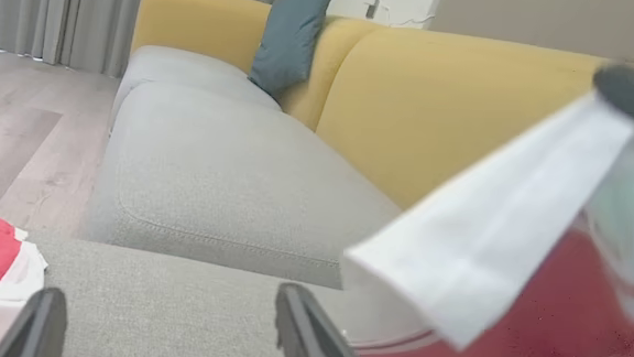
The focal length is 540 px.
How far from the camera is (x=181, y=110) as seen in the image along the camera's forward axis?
1.208 metres

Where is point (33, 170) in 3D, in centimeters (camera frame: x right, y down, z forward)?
(-86.7, -4.1, 154.3)

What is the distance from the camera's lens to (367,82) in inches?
60.69

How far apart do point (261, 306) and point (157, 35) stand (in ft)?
8.620

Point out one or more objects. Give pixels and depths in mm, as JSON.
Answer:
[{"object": "yellow backrest", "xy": [455, 90], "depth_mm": 1146}]

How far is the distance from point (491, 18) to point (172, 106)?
0.962 meters

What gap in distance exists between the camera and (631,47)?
124.7cm

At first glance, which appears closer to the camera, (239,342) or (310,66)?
(239,342)

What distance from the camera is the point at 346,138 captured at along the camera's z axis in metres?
1.545

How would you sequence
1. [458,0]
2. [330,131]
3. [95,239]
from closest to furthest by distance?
1. [95,239]
2. [330,131]
3. [458,0]

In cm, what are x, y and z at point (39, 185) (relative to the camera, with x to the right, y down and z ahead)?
(-79.7, 0.7, 144.6)

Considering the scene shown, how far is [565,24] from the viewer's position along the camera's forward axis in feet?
4.720

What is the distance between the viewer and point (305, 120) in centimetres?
190.1

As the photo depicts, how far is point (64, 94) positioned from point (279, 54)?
4.288 ft

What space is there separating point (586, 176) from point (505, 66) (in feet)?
3.090

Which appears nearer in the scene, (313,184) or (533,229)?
(533,229)

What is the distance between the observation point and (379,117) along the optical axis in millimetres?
1397

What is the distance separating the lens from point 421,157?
117.2 cm
